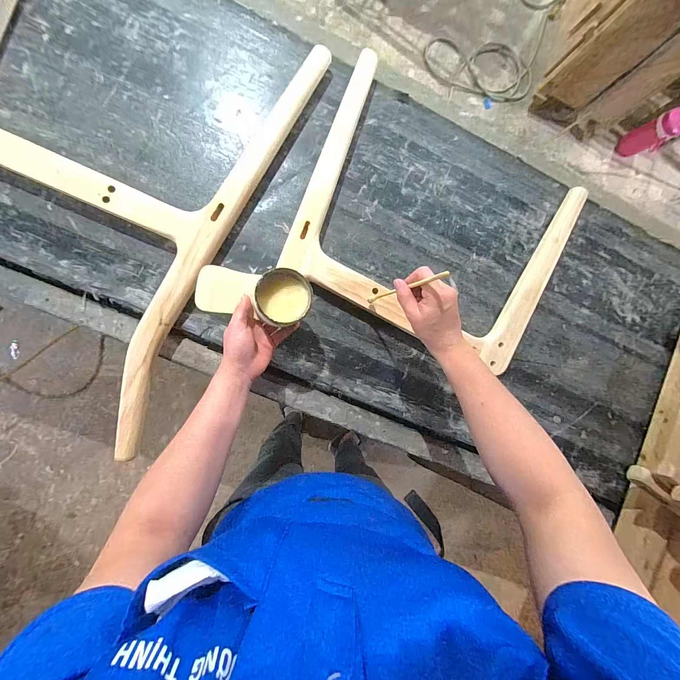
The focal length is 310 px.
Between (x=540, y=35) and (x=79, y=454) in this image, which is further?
(x=540, y=35)

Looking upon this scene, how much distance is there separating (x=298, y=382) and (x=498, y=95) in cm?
163.8

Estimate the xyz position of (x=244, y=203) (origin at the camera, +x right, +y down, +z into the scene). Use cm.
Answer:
(-16.9, -24.3, 54.8)

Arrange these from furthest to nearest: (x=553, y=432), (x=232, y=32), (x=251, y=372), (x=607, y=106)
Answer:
1. (x=607, y=106)
2. (x=553, y=432)
3. (x=232, y=32)
4. (x=251, y=372)

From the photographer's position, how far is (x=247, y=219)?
0.557 meters

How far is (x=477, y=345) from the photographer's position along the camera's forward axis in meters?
0.583

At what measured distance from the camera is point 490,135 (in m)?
0.627

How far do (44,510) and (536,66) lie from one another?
263.6 centimetres

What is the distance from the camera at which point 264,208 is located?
0.562m

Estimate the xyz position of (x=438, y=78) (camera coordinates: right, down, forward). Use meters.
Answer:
(0.431, -1.146, 1.331)

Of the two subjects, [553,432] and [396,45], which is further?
[396,45]

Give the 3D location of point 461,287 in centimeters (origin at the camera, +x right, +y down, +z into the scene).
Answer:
(24.2, -10.7, 61.1)

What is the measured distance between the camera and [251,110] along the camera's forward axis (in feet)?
1.828

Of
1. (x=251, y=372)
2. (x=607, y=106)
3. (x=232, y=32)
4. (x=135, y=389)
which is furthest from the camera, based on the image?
(x=607, y=106)

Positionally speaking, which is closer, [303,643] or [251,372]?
[303,643]

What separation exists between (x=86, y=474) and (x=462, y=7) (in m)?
2.453

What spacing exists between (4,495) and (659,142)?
2.932m

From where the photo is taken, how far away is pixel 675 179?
58.62 inches

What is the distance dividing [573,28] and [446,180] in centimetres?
119.2

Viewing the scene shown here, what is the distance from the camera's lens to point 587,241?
0.646 meters

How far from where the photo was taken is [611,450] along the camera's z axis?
65.6 cm

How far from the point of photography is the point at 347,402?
59.3 centimetres

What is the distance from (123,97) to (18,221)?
0.270 meters
